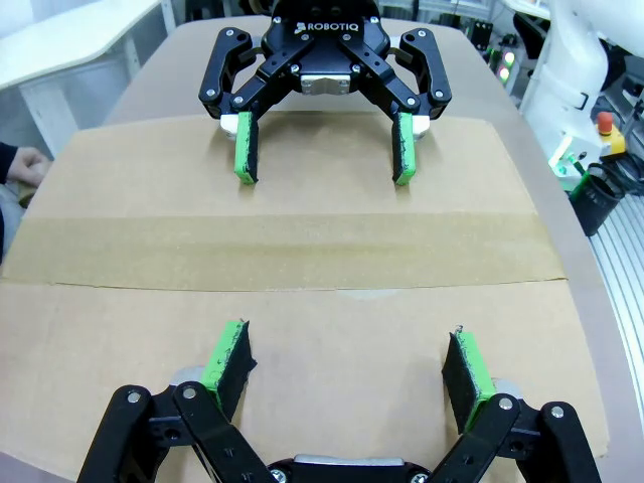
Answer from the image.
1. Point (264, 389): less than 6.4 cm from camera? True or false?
False.
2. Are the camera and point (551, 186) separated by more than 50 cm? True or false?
False.
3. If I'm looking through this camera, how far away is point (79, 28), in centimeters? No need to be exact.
76 cm.
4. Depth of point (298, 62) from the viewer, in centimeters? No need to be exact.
20 cm.
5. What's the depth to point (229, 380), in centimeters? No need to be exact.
11 cm.
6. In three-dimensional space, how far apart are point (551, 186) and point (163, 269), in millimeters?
410 mm.
